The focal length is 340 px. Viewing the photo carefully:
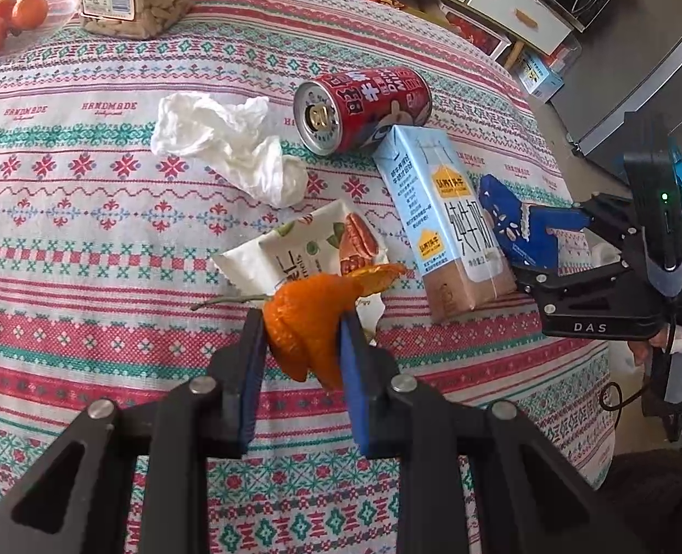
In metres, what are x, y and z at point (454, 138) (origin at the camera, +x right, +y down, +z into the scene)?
(0.103, -0.118, 0.269)

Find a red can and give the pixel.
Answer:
[361,108]

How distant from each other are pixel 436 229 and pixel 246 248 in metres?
0.101

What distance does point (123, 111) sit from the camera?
0.527 feet

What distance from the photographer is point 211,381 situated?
76mm

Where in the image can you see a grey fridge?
[674, 56]

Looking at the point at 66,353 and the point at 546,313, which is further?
the point at 546,313

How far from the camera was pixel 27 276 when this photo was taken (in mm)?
116

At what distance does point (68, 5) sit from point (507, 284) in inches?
17.48

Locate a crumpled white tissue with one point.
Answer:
[229, 144]

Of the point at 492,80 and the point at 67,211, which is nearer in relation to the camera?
the point at 67,211

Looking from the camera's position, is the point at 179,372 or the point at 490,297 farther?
the point at 490,297

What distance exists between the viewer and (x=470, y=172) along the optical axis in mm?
261

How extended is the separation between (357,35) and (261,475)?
363mm

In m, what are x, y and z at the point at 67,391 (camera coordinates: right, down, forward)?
(-0.122, 0.058, 0.111)

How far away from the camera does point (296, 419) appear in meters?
0.153

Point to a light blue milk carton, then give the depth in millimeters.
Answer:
(443, 220), 177 millimeters

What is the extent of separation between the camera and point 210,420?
2.70 inches

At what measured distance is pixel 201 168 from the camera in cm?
16.9

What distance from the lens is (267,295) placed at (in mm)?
146

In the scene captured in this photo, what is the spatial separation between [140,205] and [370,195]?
0.139m

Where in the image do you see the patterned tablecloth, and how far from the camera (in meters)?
[42, 231], 0.125 meters

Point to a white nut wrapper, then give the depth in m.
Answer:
(306,248), 0.169 m
